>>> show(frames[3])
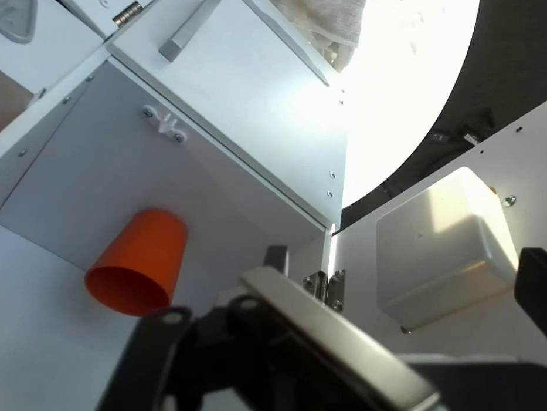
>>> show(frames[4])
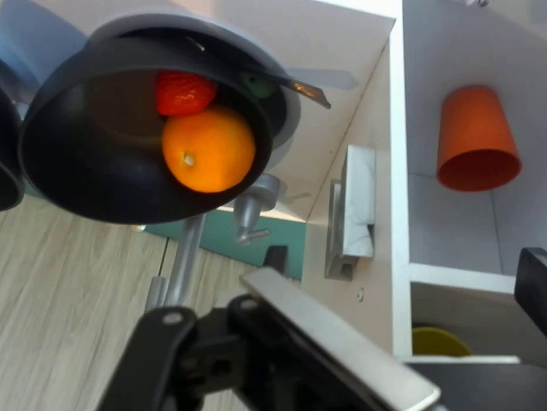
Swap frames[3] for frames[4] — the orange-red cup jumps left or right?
right

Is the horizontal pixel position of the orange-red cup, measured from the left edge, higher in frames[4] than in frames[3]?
yes

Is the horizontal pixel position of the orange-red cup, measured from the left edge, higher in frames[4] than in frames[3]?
yes

